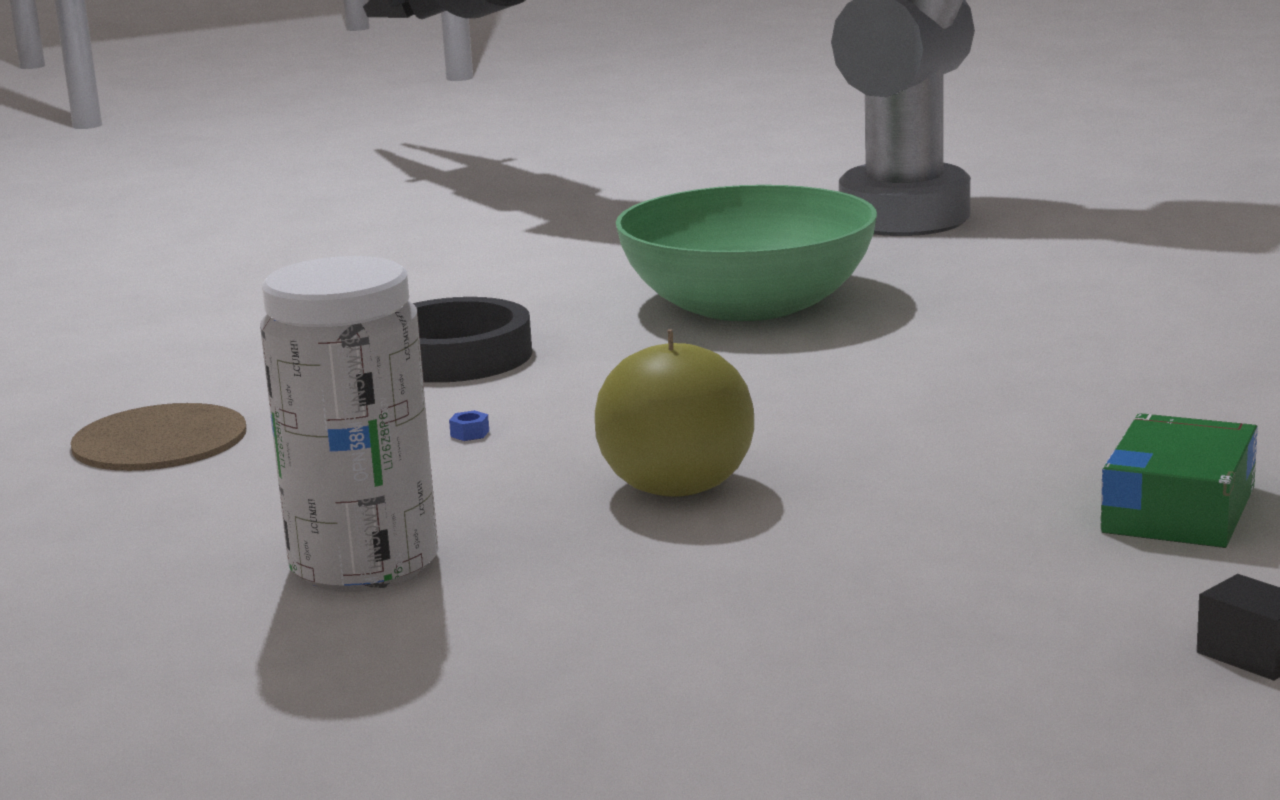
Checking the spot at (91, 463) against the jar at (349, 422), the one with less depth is the jar at (349, 422).
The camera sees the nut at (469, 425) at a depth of 113.5cm.
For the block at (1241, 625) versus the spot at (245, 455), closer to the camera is the block at (1241, 625).
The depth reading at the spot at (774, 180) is 166.2cm.
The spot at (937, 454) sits 108.4cm from the camera.
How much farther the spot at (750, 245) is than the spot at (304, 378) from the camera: 48.4cm.
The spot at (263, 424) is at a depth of 117.9cm.
